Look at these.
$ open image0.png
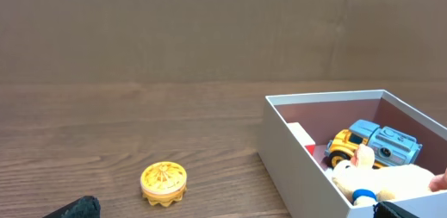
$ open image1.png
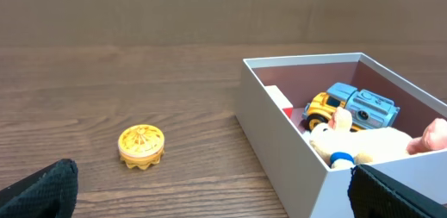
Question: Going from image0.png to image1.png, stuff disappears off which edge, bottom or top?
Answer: top

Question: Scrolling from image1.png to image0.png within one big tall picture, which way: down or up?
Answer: up

